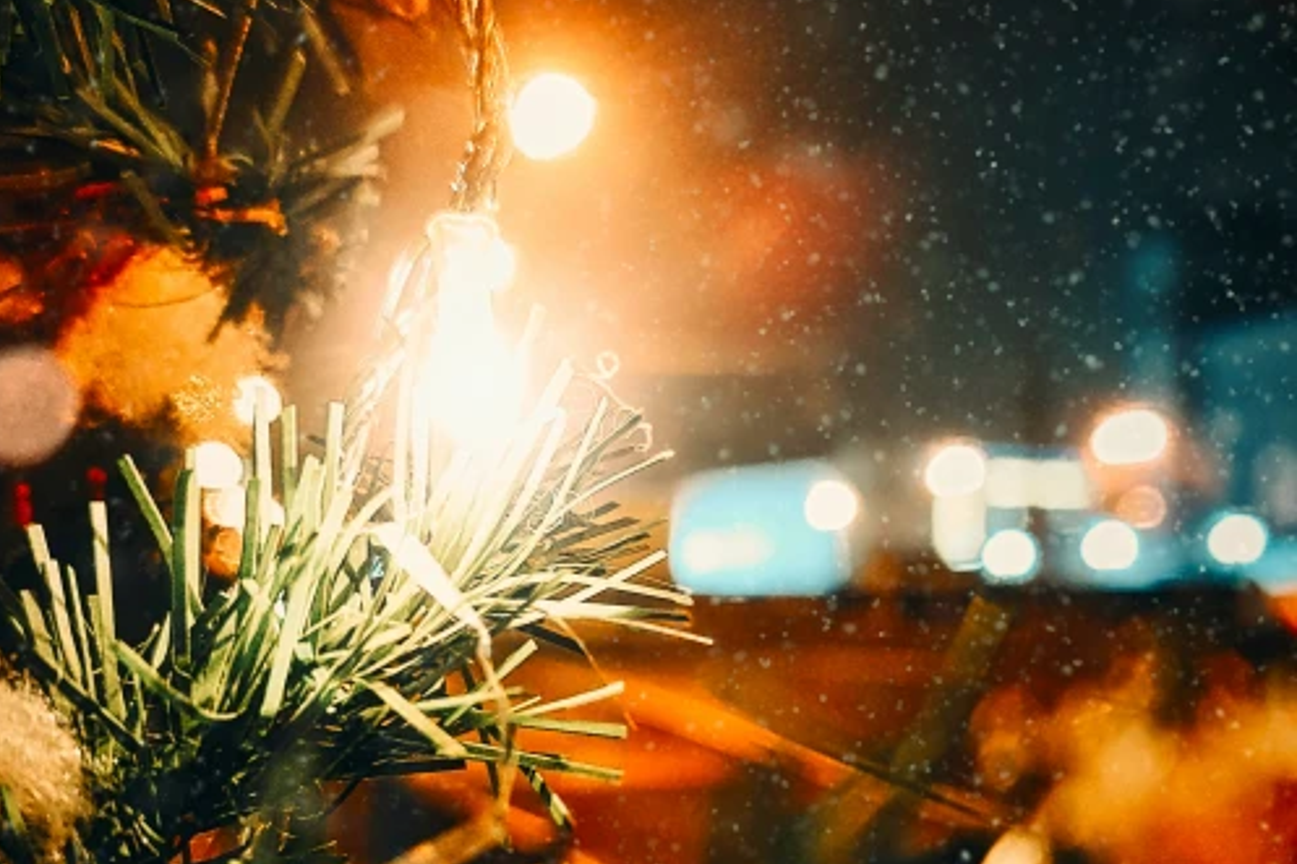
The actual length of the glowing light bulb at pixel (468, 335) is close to 2.5 centimeters.
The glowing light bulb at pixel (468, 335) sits 13.0 centimeters from the camera.
